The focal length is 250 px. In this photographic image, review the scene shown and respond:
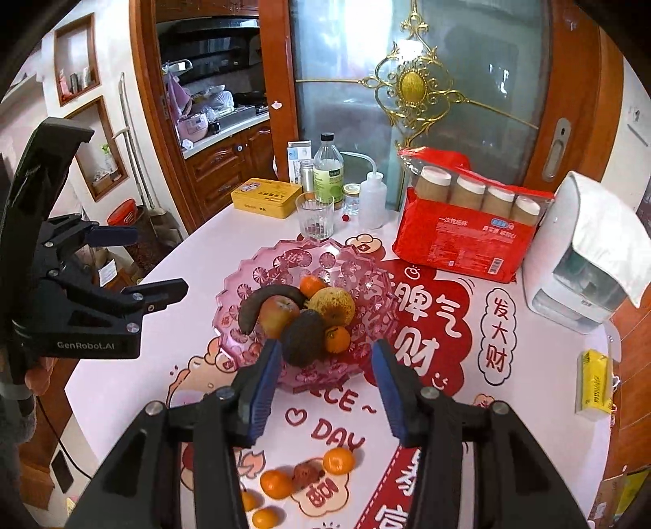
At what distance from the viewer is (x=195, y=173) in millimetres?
1195

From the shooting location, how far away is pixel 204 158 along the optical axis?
3.936 ft

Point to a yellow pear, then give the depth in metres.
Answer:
(332, 301), 0.361 metres

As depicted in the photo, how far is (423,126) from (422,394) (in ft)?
1.885

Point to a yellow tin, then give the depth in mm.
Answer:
(267, 197), 598 mm

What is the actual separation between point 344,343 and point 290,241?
0.212 m

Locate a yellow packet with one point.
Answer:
(594, 381)

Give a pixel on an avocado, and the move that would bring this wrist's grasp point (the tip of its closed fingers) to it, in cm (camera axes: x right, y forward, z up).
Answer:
[303, 338], offset (-3.1, 19.3, -4.1)

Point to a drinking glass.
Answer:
(315, 218)

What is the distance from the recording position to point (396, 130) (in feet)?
1.651

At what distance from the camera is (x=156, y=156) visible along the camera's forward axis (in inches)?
37.64

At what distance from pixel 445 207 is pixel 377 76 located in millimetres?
355

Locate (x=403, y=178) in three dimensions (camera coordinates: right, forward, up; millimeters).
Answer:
(199, 584, 263)

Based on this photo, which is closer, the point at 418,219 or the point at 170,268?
the point at 418,219

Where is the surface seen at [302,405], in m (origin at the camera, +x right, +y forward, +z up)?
(-0.034, 0.324, -0.181)

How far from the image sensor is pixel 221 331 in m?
0.330

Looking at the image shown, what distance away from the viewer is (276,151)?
67.1 centimetres

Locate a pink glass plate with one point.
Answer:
(244,277)

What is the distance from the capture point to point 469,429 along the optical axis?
62 millimetres

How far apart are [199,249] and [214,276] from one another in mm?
116

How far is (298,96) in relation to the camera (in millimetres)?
534

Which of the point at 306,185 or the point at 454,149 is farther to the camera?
the point at 306,185

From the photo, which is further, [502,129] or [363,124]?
[363,124]
